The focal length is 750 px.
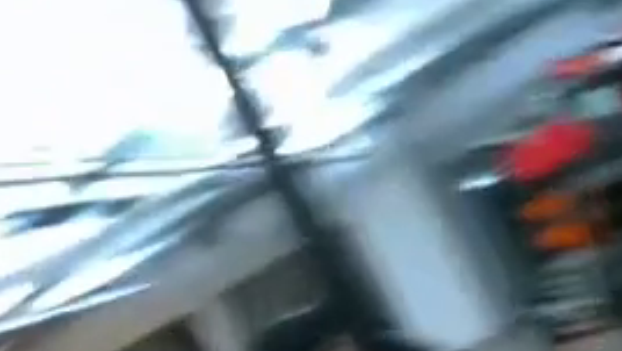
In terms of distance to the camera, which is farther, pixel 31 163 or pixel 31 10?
pixel 31 163

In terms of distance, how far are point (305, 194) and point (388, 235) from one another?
344.2 cm

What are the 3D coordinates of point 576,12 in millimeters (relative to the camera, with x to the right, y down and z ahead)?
(1375, -844, 3829)

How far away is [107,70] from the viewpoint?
419.0cm

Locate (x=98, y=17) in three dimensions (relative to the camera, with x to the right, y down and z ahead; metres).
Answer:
(-0.991, -0.742, 3.964)

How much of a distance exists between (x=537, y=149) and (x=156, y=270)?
270.9cm

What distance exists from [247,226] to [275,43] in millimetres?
1058

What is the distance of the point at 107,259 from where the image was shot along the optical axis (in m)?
4.61

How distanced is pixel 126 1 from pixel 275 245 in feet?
4.98

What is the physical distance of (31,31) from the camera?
3912 millimetres

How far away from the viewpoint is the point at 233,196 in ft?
14.92

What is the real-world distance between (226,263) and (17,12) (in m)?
1.67

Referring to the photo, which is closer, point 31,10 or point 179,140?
point 31,10

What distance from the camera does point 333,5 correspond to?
426.1 cm

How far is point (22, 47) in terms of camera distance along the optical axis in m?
3.96

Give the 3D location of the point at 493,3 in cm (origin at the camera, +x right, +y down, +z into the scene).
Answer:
(96.4, -89.9, 397.0)

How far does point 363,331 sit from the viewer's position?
77.3cm

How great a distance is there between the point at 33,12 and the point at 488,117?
2.25 meters

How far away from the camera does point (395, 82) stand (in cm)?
416.2

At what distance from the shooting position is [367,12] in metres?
4.20
